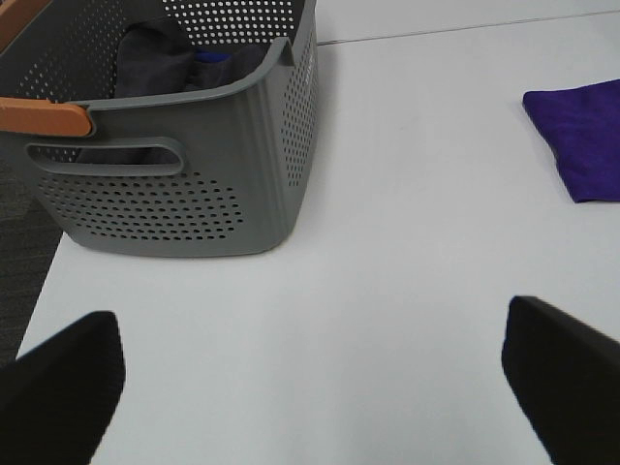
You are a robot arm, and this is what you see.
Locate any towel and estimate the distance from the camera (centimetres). <581, 136>, 46 cm
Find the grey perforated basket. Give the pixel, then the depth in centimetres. <195, 174>, 33 cm
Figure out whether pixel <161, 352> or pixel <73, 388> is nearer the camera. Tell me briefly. Should be pixel <73, 388>.
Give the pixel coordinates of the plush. I can't see the plush here.
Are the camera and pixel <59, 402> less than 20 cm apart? Yes
